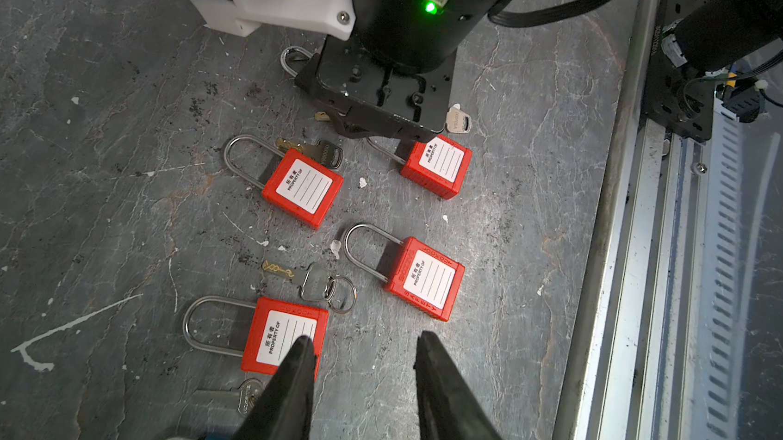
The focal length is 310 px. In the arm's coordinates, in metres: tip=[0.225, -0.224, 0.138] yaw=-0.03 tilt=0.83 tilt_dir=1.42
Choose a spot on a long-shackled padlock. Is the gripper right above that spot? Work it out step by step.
Long-shackled padlock: at (303, 187)
Where the gripper would land: (338, 328)
Offset right in the picture ≈ -0.029 m
Offset up in the picture ≈ 0.086 m
Picture right, in the arm's axes = (cos(yaw), sin(yaw)) = (cos(-0.03), sin(-0.03)) = (1.000, -0.030)
Picture up, in the arm's axes = (-sin(yaw), cos(yaw)) = (0.030, 1.000)
Move = offset right · picture right + offset up · picture up = -0.029 · (1.000, -0.030) + 0.086 · (0.030, 1.000) = (-0.026, 0.087) m
New position = tip + move = (0.225, -0.224) + (-0.026, 0.087) = (0.199, -0.137) m
Distance to move = √((-0.026)² + 0.087²) = 0.091 m
Lined up (within 0.02 m)? 0.091 ≥ 0.02, so no
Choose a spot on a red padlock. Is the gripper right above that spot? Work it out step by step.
Red padlock: at (281, 319)
Where the gripper would land: (338, 328)
Offset right in the picture ≈ -0.036 m
Offset up in the picture ≈ 0.006 m
Picture right, in the arm's axes = (cos(yaw), sin(yaw)) = (cos(-0.03), sin(-0.03)) = (1.000, -0.030)
Picture up, in the arm's axes = (-sin(yaw), cos(yaw)) = (0.030, 1.000)
Move = offset right · picture right + offset up · picture up = -0.036 · (1.000, -0.030) + 0.006 · (0.030, 1.000) = (-0.036, 0.007) m
New position = tip + move = (0.225, -0.224) + (-0.036, 0.007) = (0.189, -0.217) m
Distance to move = √((-0.036)² + 0.007²) = 0.037 m
Lined up (within 0.02 m)? 0.037 ≥ 0.02, so no
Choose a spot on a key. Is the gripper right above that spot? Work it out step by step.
Key: at (238, 399)
Where the gripper would land: (338, 328)
Offset right in the picture ≈ -0.061 m
Offset up in the picture ≈ -0.037 m
Picture right, in the arm's axes = (cos(yaw), sin(yaw)) = (cos(-0.03), sin(-0.03)) = (1.000, -0.030)
Picture up, in the arm's axes = (-sin(yaw), cos(yaw)) = (0.030, 1.000)
Move = offset right · picture right + offset up · picture up = -0.061 · (1.000, -0.030) + (-0.037) · (0.030, 1.000) = (-0.062, -0.035) m
New position = tip + move = (0.225, -0.224) + (-0.062, -0.035) = (0.163, -0.259) m
Distance to move = √((-0.062)² + (-0.035)²) = 0.071 m
Lined up (within 0.02 m)? 0.071 ≥ 0.02, so no
